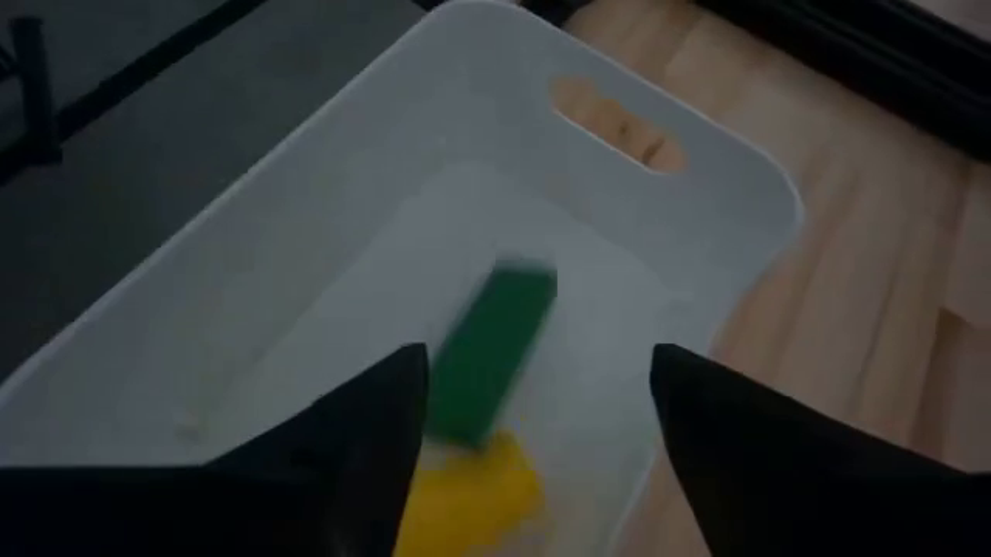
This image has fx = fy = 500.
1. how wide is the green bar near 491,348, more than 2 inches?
No
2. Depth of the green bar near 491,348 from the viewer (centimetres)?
Roughly 18.2 centimetres from the viewpoint.
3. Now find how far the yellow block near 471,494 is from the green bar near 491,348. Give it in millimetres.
Best guess: 49 millimetres.
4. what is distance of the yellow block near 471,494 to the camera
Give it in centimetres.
Depth: 15.9 centimetres.
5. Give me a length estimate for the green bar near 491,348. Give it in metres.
Looks like 0.075 metres.
